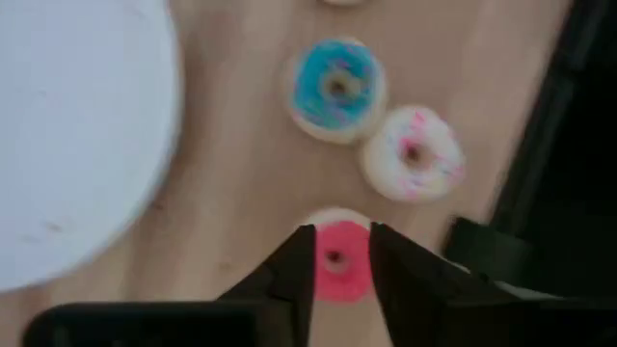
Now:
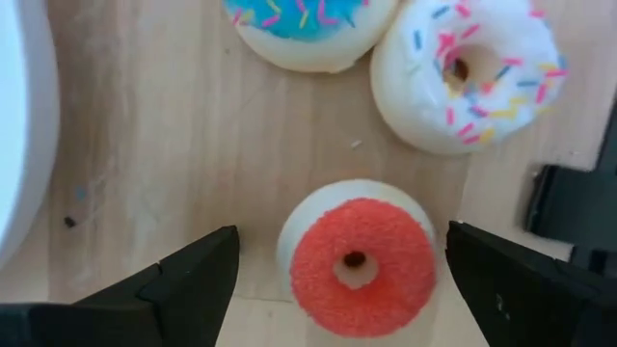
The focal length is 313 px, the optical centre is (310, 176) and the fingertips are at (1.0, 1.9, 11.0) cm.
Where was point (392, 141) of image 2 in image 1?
[370, 189]
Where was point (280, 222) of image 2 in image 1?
[294, 222]
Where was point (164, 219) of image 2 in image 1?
[221, 210]
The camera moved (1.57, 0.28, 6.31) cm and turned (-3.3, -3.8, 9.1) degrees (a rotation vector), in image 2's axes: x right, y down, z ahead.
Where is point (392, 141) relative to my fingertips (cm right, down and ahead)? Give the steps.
Match in image 1: (370, 189)
Lens distortion: small
With the camera's turn undone = (370, 189) rotated by (3.3, 3.8, -9.1) degrees = (392, 160)
Disparity in y = 160 - 141 = 19 px
Pixels from centre = 160 - 176 = -16 px
Depth = (focal length * move down - pixels from centre * move ahead) / disparity = (313 * 0.28 - (-16) * 6.31) / 19 = (87.64 - (-100.96)) / 19 = 188.6 / 19 = 9.9 cm
Right of the camera = (x - centre x) * depth / focal length = (392 - 310) * 9.9 / 313 = 2.6 cm
Down from the camera = (y - centre y) * depth / focal length = (141 - 176) * 9.9 / 313 = -1.1 cm
Offset = (right, down, depth) - fingertips = (2.6, -1.1, 9.9) - (1.0, 1.9, 11.0) = (1.6, -3.0, -1.1) cm
Between the fingers? no
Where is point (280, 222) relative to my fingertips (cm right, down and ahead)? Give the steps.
Match in image 1: (294, 222)
Lens distortion: small
With the camera's turn undone = (294, 222) rotated by (3.3, 3.8, -9.1) degrees = (321, 204)
Disparity in x = 321 - 280 = 41 px
Pixels from centre = 321 - 310 = 11 px
Depth = (focal length * move right - pixels from centre * move ahead) / disparity = (313 * 1.57 - 11 * 6.31) / 41 = (491.41 - 69.41) / 41 = 422 / 41 = 10.3 cm
Right of the camera = (x - centre x) * depth / focal length = (280 - 310) * 10.3 / 313 = -1.0 cm
Down from the camera = (y - centre y) * depth / focal length = (222 - 176) * 10.3 / 313 = 1.5 cm
Offset = (right, down, depth) - fingertips = (-1.0, 1.5, 10.3) - (1.0, 1.9, 11.0) = (-2.0, -0.4, -0.7) cm
Between the fingers? maybe
